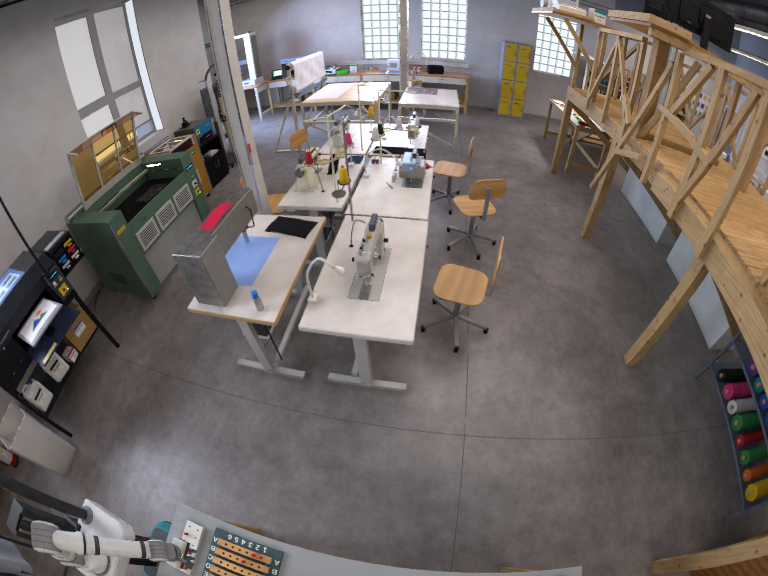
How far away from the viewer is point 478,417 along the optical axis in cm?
212.4

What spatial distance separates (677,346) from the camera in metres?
2.35

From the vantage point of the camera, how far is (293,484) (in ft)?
5.99

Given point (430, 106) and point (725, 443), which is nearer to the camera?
point (725, 443)

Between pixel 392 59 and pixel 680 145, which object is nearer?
pixel 680 145

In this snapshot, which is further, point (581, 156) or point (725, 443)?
point (581, 156)

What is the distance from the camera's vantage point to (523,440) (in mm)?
1975

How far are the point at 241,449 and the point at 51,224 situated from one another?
3210 millimetres

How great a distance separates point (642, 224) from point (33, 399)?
23.381ft

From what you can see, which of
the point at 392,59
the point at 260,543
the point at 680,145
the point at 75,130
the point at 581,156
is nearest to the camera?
the point at 260,543

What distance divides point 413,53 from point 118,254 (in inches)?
277.14

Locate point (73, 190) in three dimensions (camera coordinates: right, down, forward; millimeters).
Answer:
(-3544, -1113, 2521)

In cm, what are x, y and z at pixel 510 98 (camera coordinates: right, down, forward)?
(281.0, -420.9, 622.9)

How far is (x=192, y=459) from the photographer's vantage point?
74.34 inches

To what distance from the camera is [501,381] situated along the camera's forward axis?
2307 millimetres

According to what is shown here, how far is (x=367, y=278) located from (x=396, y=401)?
37.55 inches

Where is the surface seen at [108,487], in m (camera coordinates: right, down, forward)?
(-2.123, 1.537, 1.615)

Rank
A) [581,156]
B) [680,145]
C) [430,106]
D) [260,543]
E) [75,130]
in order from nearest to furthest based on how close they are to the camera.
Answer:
[260,543]
[680,145]
[75,130]
[430,106]
[581,156]

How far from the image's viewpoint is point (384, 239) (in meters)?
2.05

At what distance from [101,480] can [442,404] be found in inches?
109.60

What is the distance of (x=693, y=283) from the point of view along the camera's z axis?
155.2cm

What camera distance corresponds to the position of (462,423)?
2.10 m

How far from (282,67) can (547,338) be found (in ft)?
25.52
